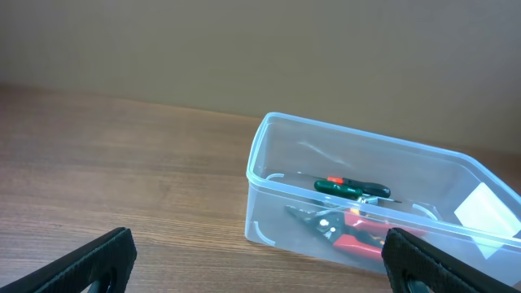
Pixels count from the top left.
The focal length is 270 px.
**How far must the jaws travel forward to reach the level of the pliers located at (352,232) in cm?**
around 14.9 cm

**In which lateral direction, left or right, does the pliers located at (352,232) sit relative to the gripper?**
right

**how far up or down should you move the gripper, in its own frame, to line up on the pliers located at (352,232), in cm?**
14.0 cm down

